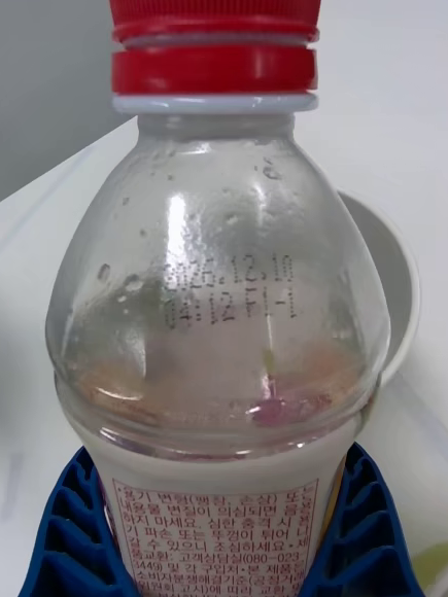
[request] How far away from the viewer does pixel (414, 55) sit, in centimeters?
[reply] ~68.7 cm.
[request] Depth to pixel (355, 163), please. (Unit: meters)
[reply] ~0.617 m.
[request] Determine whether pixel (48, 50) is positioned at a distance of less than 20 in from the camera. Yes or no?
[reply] No.
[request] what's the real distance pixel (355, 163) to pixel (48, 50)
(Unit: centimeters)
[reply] ~80.3 cm.
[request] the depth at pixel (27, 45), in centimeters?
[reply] ~92.6 cm.
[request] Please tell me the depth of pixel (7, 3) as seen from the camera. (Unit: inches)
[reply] ~33.8 in.
